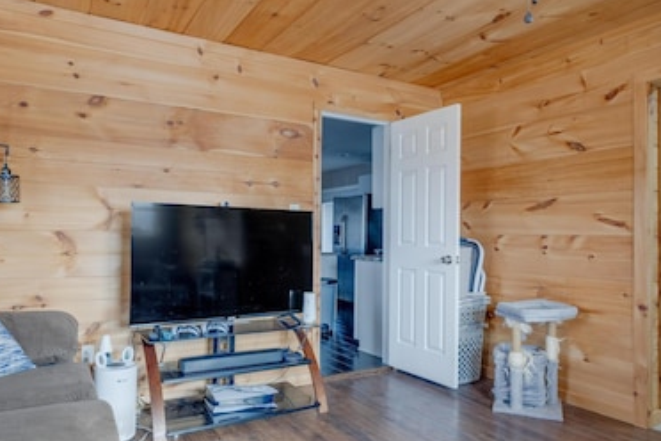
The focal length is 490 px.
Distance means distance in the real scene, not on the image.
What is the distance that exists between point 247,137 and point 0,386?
2122 millimetres

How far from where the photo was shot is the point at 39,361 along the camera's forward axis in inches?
88.3

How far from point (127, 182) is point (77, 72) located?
701 millimetres

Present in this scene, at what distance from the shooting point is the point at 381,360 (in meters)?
4.29

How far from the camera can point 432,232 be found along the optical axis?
12.1ft

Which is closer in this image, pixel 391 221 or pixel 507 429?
pixel 507 429

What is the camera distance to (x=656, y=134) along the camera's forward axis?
10.0 ft

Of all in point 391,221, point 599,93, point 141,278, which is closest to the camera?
point 141,278

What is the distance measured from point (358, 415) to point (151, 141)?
84.4 inches

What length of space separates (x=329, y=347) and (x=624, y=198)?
2.90 m

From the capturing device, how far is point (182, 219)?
2.84 metres

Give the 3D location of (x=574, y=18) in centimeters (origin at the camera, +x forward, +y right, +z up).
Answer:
(298, 145, 119)

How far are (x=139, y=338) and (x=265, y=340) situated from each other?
913mm

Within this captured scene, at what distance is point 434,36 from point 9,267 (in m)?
2.91

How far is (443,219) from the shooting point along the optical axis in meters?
3.61

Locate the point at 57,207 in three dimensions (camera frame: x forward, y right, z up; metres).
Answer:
(2.84, -1.60, 0.07)

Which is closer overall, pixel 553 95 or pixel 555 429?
pixel 555 429

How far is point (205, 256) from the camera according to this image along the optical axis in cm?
290

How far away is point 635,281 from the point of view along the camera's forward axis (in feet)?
9.74

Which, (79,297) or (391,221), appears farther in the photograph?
(391,221)

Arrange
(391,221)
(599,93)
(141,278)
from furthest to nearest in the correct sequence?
1. (391,221)
2. (599,93)
3. (141,278)

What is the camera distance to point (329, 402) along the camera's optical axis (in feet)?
10.5

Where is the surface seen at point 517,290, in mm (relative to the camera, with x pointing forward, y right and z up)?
(3660, 1385, -525)
